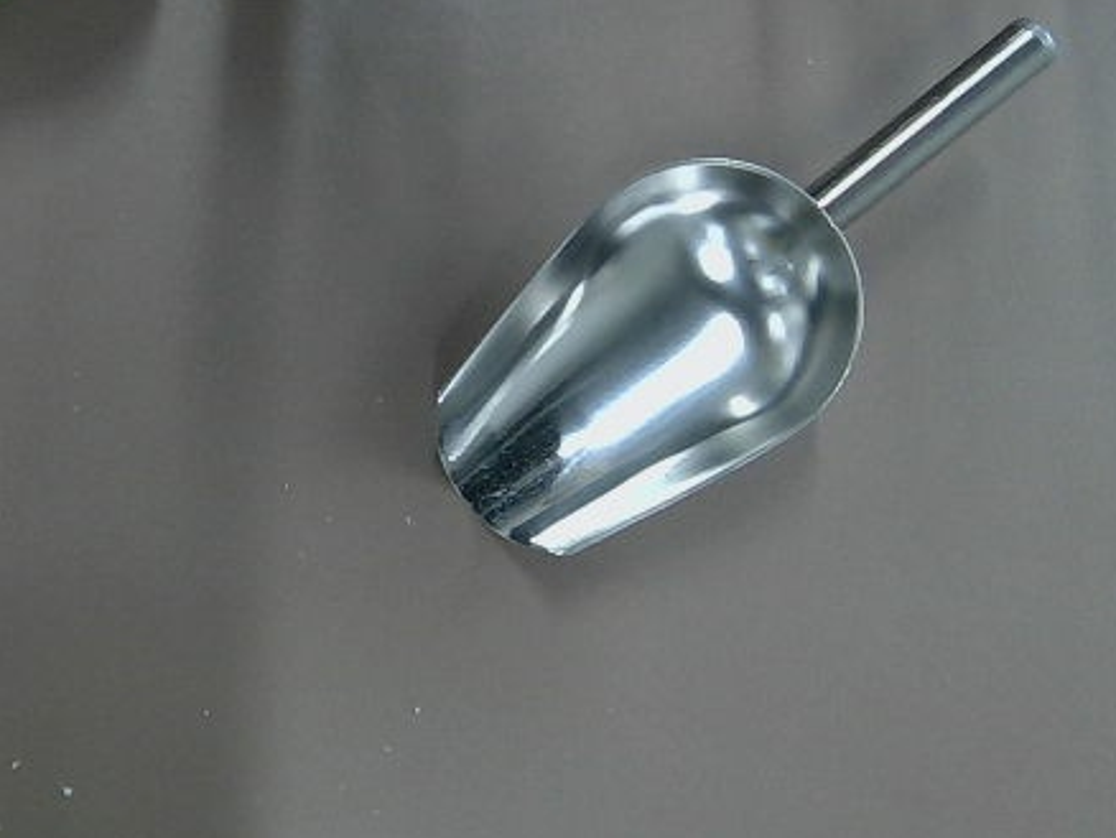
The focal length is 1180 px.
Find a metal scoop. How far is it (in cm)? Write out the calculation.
Pixel: (686, 332)
Edges: (697, 160), (828, 399)
Size in pixels = sqrt((828 - 697)^2 + (399 - 160)^2) = 273 px
Real size ≈ 8.9 cm
Distance from the camera = focal length * real size / size in pixels = 1180 * 8.9 / 273 = 38.5 cm
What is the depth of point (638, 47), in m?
0.437
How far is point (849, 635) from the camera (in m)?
0.403
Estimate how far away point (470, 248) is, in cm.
42.2
